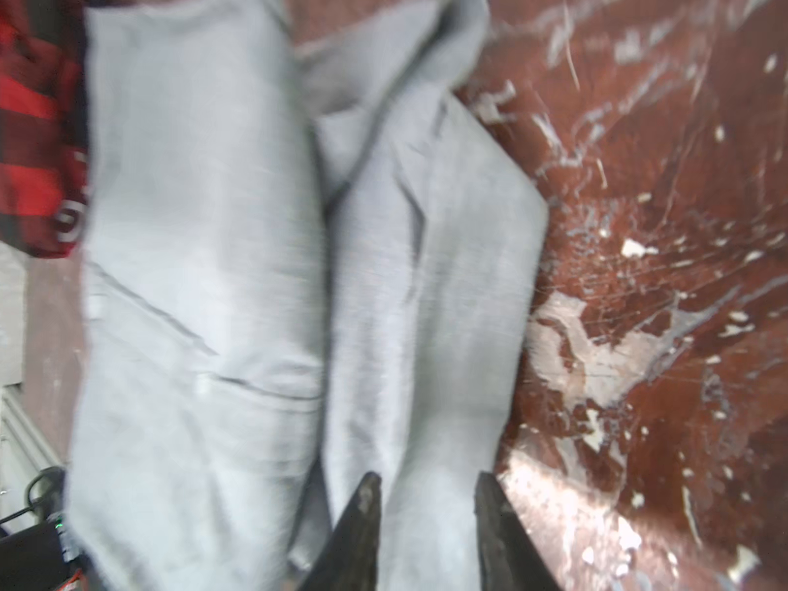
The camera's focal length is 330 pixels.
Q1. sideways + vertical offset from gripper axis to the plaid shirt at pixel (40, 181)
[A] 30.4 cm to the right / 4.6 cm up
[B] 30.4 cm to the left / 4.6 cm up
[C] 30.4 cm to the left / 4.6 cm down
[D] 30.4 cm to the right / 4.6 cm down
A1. [B]

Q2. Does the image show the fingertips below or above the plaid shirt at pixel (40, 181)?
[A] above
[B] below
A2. [B]

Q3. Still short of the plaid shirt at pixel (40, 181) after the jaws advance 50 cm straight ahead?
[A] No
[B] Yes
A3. [A]

